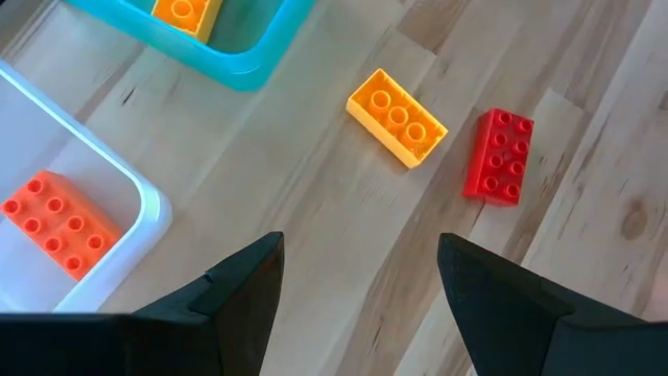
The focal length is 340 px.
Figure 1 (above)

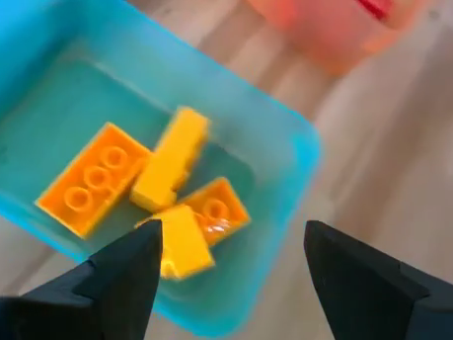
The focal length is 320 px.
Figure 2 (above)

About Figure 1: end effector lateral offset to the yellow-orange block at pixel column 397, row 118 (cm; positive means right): +3.1
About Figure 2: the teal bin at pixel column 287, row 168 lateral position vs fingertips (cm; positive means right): +3.7
